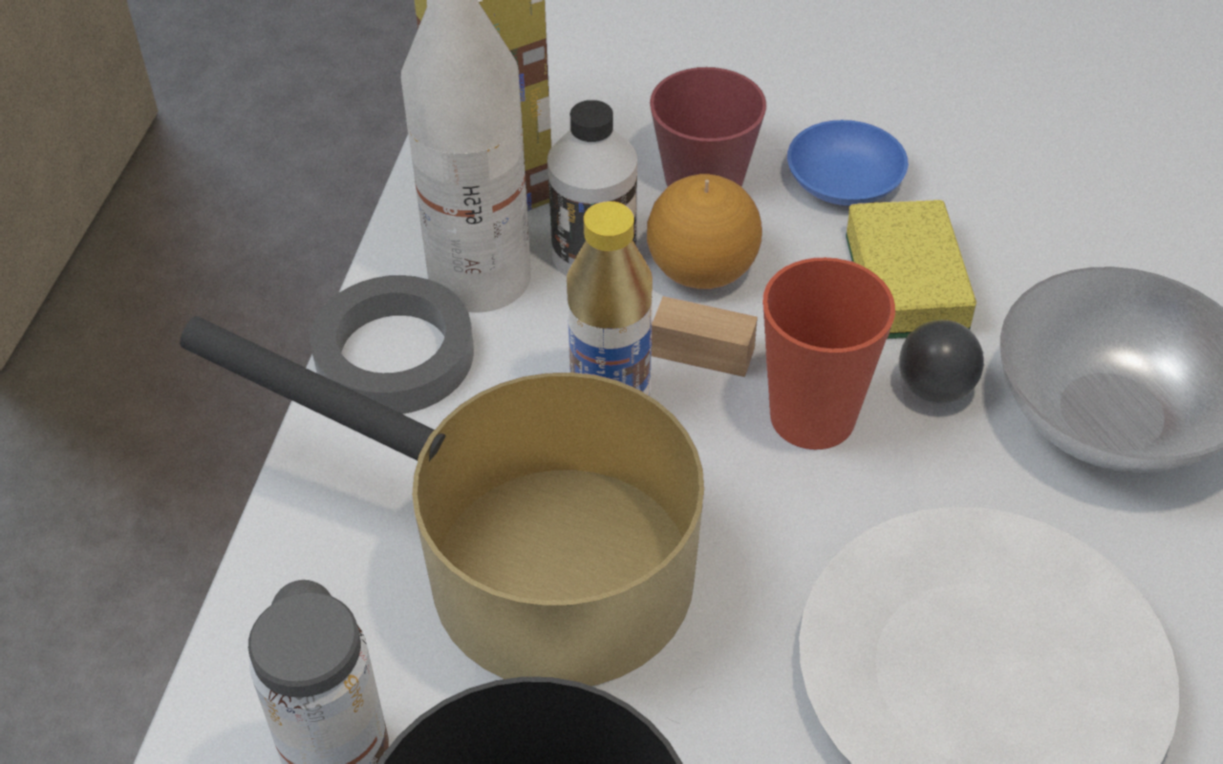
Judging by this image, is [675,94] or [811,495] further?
[675,94]

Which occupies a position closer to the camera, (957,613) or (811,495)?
(957,613)

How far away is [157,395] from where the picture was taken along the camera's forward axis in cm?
216.7

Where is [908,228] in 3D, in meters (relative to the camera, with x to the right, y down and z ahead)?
(0.216, -0.112, 1.136)

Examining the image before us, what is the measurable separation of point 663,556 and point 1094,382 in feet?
1.09

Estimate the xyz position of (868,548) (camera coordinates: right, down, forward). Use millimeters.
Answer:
(159, 104, 968)

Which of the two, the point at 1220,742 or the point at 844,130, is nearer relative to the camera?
the point at 1220,742

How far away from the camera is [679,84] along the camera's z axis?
119.4 centimetres

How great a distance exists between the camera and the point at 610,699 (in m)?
0.81

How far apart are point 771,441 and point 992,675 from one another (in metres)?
0.22

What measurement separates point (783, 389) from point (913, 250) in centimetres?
18.7

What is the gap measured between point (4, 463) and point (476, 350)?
4.021 ft

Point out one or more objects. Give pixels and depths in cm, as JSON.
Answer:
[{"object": "bowl", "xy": [1119, 368], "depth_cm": 108.3}, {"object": "cup", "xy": [825, 318], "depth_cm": 103.6}]

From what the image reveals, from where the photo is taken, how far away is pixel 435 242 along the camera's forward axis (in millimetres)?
1088

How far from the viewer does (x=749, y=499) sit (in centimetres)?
101.6

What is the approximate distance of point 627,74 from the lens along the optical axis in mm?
1310

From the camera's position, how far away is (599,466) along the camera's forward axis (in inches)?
40.17

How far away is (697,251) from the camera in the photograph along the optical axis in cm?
109.0
